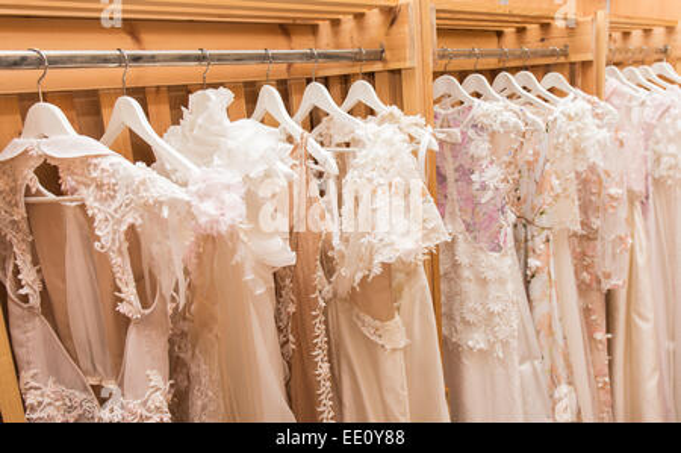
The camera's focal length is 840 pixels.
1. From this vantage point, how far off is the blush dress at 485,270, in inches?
82 in
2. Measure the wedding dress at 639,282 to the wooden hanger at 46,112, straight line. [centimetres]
169 cm
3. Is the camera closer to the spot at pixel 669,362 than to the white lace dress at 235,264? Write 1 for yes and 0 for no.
0
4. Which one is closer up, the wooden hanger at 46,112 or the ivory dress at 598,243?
The wooden hanger
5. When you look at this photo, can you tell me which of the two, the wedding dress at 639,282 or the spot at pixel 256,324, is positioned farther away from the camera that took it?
The wedding dress at 639,282
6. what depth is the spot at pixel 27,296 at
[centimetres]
164 cm
